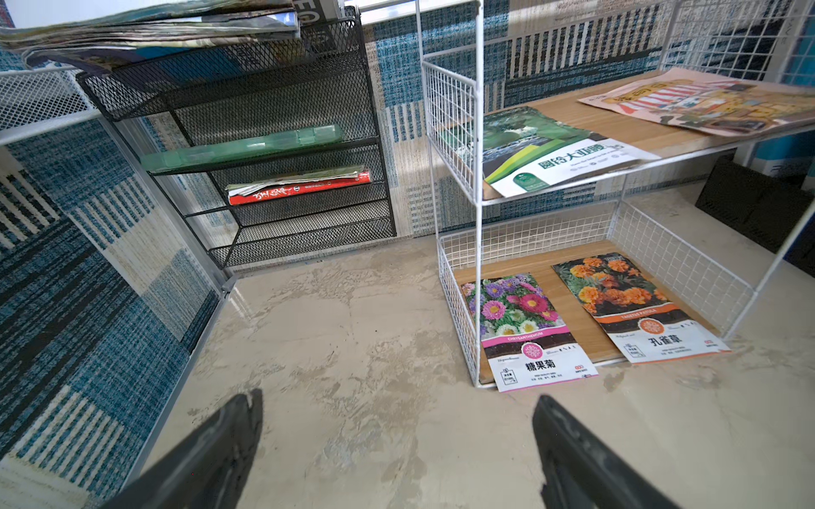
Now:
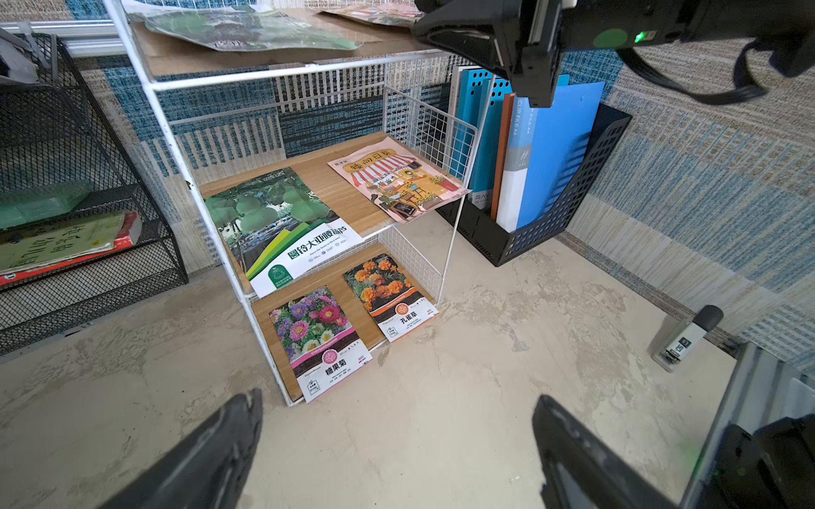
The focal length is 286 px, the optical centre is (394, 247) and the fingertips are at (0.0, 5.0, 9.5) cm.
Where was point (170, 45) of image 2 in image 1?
out of view
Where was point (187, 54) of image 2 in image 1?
out of view
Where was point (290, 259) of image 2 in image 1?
[543, 169]
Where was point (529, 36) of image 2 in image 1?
out of view
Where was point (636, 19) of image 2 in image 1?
out of view
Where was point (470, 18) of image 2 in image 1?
out of view
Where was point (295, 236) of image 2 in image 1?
[546, 149]
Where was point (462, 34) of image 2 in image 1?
out of view
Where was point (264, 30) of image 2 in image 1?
out of view
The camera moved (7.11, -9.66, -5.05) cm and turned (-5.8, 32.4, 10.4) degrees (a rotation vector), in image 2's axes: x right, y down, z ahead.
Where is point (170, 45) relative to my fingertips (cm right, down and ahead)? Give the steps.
Match in image 1: out of view, so can't triangulate
Depth by eye ~ 15.4 cm
Right of the camera ~ -12.1 cm
Down from the camera ~ -10.3 cm
From the fingertips = (right, down, depth) - fingertips = (-12.1, -10.3, 15.4) - (0.0, 5.0, 9.5) = (-12.1, -15.3, 5.9) cm
If I closed now, would that point be between the fingertips? no
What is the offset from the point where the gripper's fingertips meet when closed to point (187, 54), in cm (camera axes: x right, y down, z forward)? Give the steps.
Match in image 1: out of view, so can't triangulate
Depth by eye ~ 15.3 cm
Right of the camera ~ -11.1 cm
Down from the camera ~ -9.8 cm
From the fingertips = (right, down, depth) - fingertips = (-11.1, -9.8, 15.3) - (0.0, 5.0, 9.5) = (-11.1, -14.8, 5.8) cm
If I closed now, would that point be between the fingertips? no
